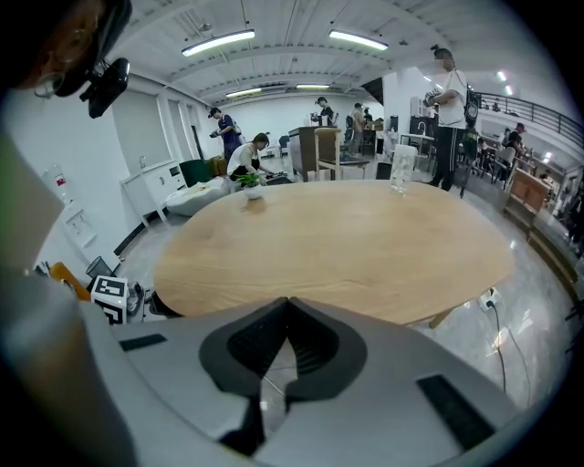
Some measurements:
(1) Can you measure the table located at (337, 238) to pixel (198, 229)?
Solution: about 34.4cm
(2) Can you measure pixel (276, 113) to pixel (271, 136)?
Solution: about 79.2cm
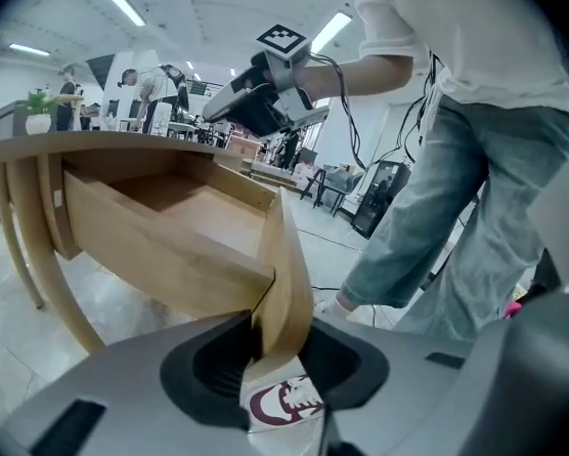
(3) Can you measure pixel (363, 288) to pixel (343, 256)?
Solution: about 92.4cm
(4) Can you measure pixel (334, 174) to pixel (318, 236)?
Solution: about 173.7cm
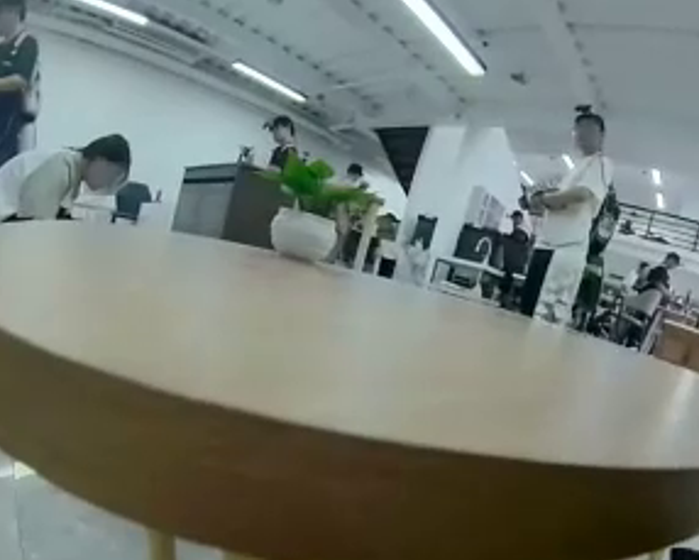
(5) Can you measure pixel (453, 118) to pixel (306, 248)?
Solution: about 531.3cm
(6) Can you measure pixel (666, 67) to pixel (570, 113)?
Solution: about 136.1cm
